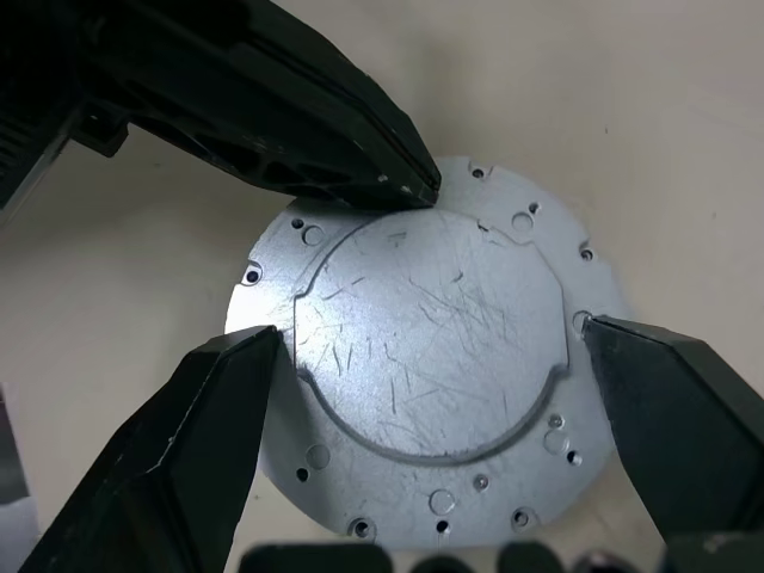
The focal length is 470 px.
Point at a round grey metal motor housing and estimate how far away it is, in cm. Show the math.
Pixel: (436, 418)
Opposite edges: (398, 212), (484, 543)
Apparent size = √((484 - 398)² + (543 - 212)²) = 342 px
True size ≈ 7.0 cm
Distance = focal length × true size / apparent size = 470 × 7.0 / 342 = 9.6 cm
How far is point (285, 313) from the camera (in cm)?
10.3
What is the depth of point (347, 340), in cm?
10.0
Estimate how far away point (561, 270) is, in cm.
10.5
